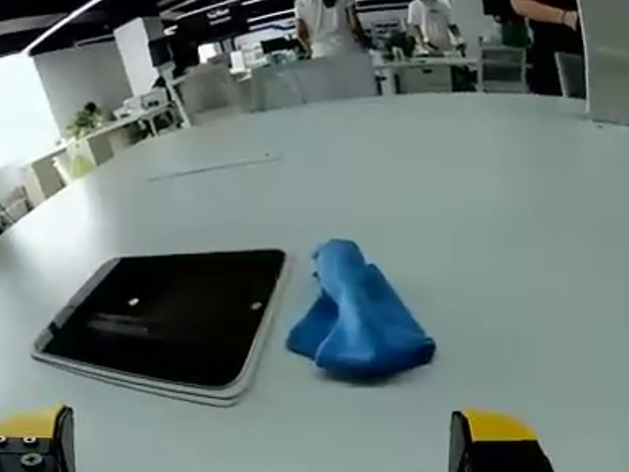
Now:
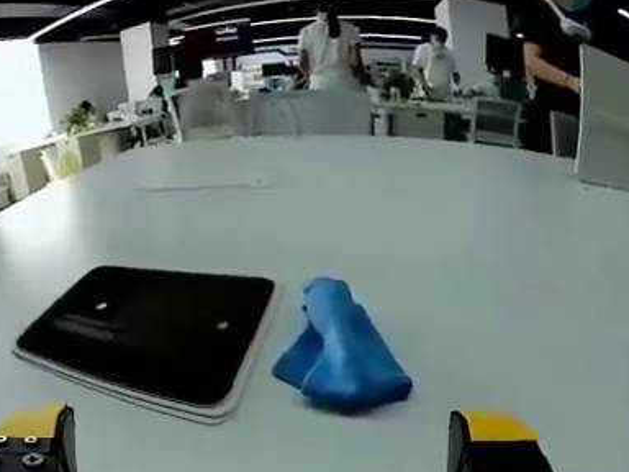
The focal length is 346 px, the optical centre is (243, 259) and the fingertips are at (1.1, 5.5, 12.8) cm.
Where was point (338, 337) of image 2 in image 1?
[352, 303]
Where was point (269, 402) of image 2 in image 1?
[285, 377]
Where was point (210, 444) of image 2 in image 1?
[223, 427]
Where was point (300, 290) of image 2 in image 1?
[309, 257]
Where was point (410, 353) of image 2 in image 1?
[430, 311]
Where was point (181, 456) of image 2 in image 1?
[195, 443]
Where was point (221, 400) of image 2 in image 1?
[234, 380]
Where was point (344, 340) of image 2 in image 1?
[358, 304]
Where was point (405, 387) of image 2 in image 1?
[427, 349]
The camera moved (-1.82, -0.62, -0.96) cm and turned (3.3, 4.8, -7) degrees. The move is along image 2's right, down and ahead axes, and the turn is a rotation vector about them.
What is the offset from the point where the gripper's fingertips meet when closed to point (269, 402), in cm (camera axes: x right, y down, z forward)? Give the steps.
Match in image 1: (285, 377)
Lens distortion: small
Without the rotation = (285, 377) rotated by (-3.3, -4.8, 7) degrees = (240, 402)
Disparity in x = 240 - 269 = -29 px
Pixels from centre = 240 - 243 = -3 px
Depth = (focal length · move right - pixels from centre · move ahead) / disparity = (346 · (-1.82) - (-3) · (-0.96)) / (-29) = (-629.72 - 2.88) / (-29) = -632.6 / (-29) = 21.8 cm
Right of the camera ≈ 1.7 cm
Down from the camera ≈ 9.6 cm
From the fingertips = (right, down, depth) - fingertips = (1.7, 9.6, 21.8) - (1.1, 5.5, 12.8) = (0.6, 4.1, 9.0) cm
Between the fingers? no
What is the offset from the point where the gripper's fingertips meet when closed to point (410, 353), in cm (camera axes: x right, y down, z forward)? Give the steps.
Match in image 1: (430, 311)
Lens distortion: large, but it mostly cancels out here
Without the rotation = (430, 311) rotated by (-3.3, -4.8, 7) degrees = (388, 349)
Disparity in x = 388 - 410 = -22 px
Pixels from centre = 388 - 243 = 145 px
Depth = (focal length · move right - pixels from centre · move ahead) / disparity = (346 · (-1.82) - 145 · (-0.96)) / (-22) = (-629.72 - (-139.2)) / (-22) = -490.52 / (-22) = 22.3 cm
Right of the camera ≈ 12.1 cm
Down from the camera ≈ 6.8 cm
From the fingertips = (right, down, depth) - fingertips = (12.1, 6.8, 22.3) - (1.1, 5.5, 12.8) = (11.0, 1.3, 9.5) cm
Between the fingers? no
